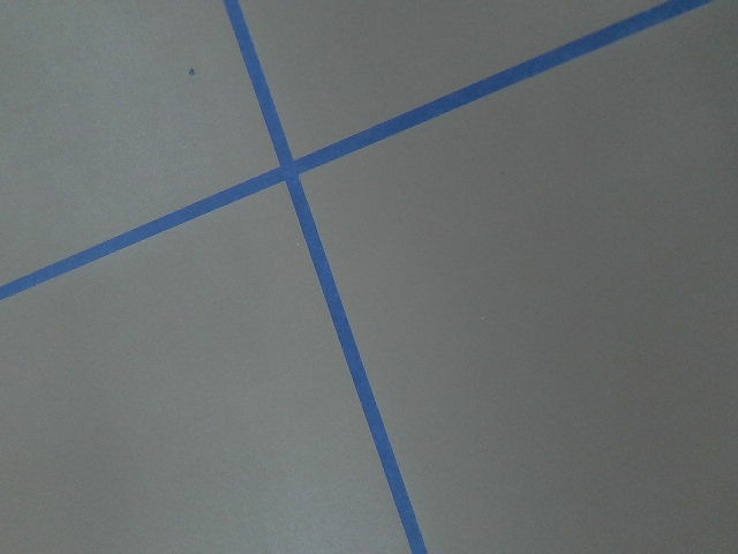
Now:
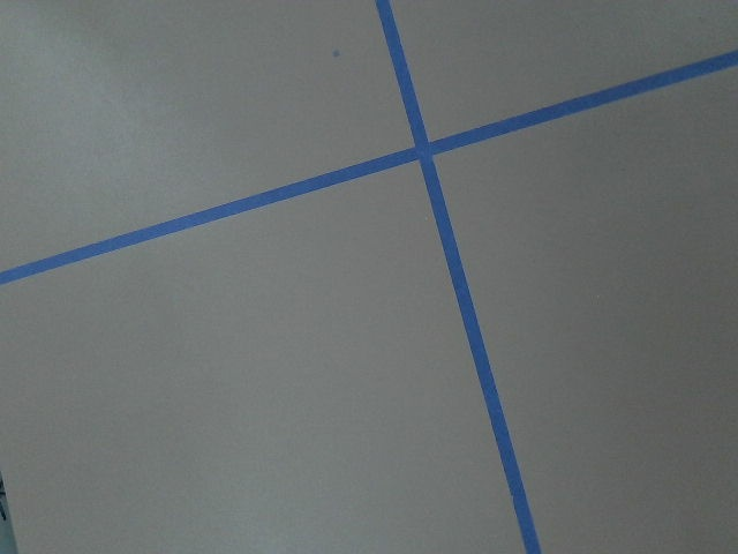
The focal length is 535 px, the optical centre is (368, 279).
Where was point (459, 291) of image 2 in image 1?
[339, 321]
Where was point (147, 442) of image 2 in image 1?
[54, 490]
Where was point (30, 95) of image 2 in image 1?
out of view
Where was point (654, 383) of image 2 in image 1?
[555, 411]
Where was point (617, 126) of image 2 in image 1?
[494, 123]
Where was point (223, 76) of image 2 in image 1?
[85, 110]
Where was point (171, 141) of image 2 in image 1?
[44, 183]
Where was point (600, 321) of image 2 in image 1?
[490, 345]
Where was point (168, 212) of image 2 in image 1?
[49, 257]
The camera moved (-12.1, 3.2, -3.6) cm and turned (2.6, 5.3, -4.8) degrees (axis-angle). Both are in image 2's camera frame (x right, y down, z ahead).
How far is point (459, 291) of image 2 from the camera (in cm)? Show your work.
Same point in image 1: (339, 321)
Lens distortion: small
Without the rotation = (339, 321) rotated by (-2.6, -5.3, 4.8) degrees = (284, 341)
Disparity in x = 284 - 459 = -175 px
Pixels from centre = 284 - 368 = -84 px
Depth = (focal length · move right - pixels from centre · move ahead) / disparity = (535 · (-12.1) - (-84) · (-3.6)) / (-175) = (-6473.5 - 302.4) / (-175) = -6775.9 / (-175) = 38.7 cm
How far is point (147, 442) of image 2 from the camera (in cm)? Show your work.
Same point in image 1: (54, 490)
Lens distortion: small
Without the rotation = (54, 490) rotated by (-2.6, -5.3, 4.8) degrees = (-43, 502)
Disparity in x = -43 - 147 = -190 px
Pixels from centre = -43 - 368 = -411 px
Depth = (focal length · move right - pixels from centre · move ahead) / disparity = (535 · (-12.1) - (-411) · (-3.6)) / (-190) = (-6473.5 - 1479.6) / (-190) = -7953.1 / (-190) = 41.9 cm
